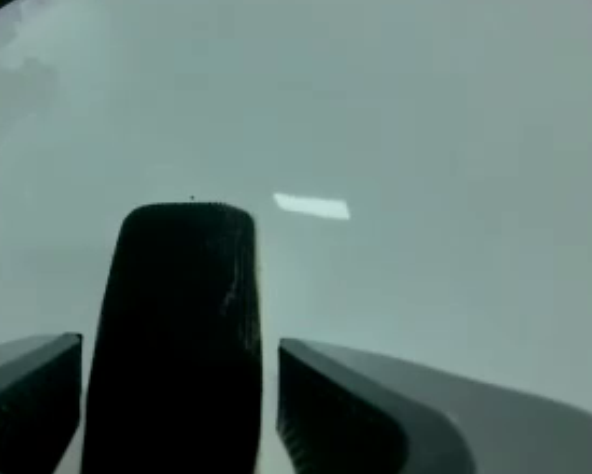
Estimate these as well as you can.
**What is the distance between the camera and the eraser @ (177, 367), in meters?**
approx. 0.097 m

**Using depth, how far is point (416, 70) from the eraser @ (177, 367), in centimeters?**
approx. 23.9 cm

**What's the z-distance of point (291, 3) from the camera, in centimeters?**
approx. 26.9 cm

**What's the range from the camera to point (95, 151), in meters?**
approx. 0.176 m

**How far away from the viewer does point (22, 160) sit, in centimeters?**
approx. 16.9 cm

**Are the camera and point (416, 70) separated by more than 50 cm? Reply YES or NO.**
NO

